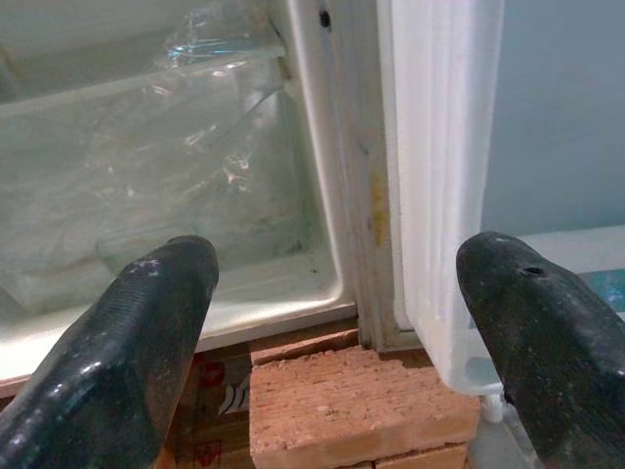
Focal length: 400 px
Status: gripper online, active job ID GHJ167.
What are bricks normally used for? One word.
Building
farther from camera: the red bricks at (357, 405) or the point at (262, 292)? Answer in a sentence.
Measured from the camera, the farther of the red bricks at (357, 405) and the point at (262, 292) is the point at (262, 292).
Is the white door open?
Yes, it's open.
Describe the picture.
Two black gripper fingers are in front of an open, fridge-like compartment with clear plastic inside, a white door to the right and reddish bricks below.
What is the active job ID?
GHJ167
